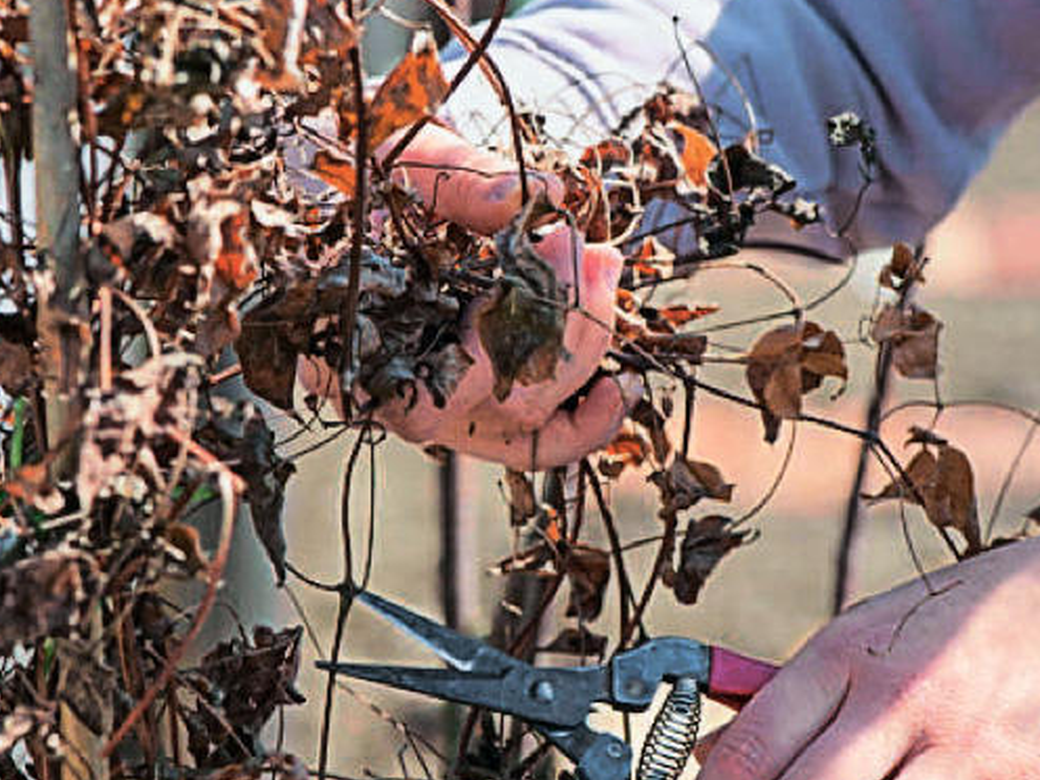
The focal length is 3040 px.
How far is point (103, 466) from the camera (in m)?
0.655
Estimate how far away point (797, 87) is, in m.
1.085
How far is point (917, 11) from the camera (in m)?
1.126
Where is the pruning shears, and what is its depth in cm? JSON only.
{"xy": [609, 753], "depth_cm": 82.9}
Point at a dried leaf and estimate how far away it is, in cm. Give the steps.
Location: (523, 311)
Endpoints: (521, 384), (529, 202)
Apparent size = sqrt((529 - 521)^2 + (384 - 202)^2) = 182 px
Real size: about 4.3 cm
Depth = focal length * real size / apparent size = 3040 * 4.3 / 182 = 71.8 cm
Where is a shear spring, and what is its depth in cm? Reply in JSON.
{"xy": [669, 739], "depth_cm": 82.2}
